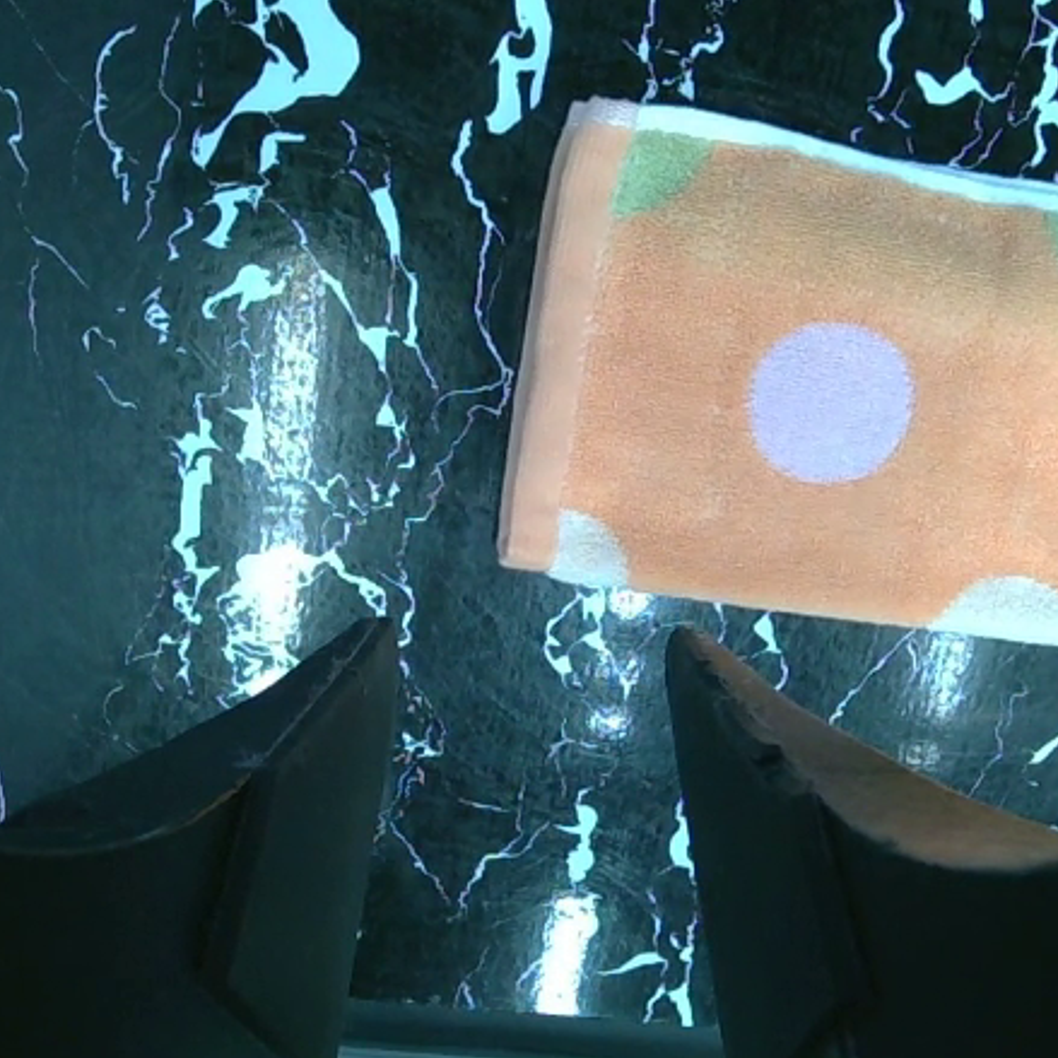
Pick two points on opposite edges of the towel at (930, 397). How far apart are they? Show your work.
Real span ≈ 12.4 cm
Edge pixels: (900, 621), (961, 172)
Apparent span = √((961 - 900)² + (621 - 172)²) = 453 px
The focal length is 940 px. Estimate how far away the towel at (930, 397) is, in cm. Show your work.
Depth = focal length · real span / apparent span = 940 · 12.4 / 453 = 25.7 cm
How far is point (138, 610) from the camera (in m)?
0.267
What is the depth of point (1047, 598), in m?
0.274
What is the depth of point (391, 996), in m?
0.315
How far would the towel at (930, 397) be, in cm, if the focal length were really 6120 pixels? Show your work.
Depth = focal length · real span / apparent span = 6120 · 12.4 / 453 = 167.5 cm
